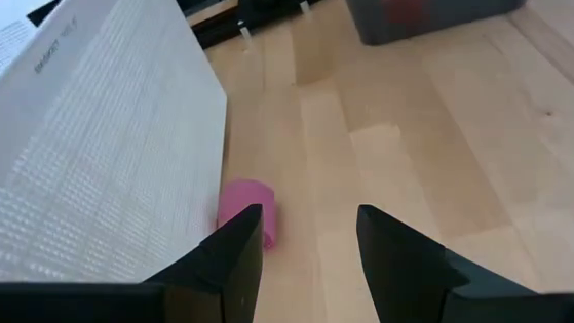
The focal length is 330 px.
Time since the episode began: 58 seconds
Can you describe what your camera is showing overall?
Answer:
I'm looking across a light wooden surface, with my two black gripper fingers in the foreground. A large white panel or box-like object stands on the left, with a small pink cylinder beside it. Farther back there is a dark grey container and some black equipment.
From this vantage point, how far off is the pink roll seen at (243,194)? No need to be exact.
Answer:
30 centimetres.
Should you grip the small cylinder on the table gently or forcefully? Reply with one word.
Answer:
Gently
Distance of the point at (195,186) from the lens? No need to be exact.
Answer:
34 centimetres.
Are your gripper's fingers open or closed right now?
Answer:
Open, with a gap between them
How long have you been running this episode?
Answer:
58 seconds
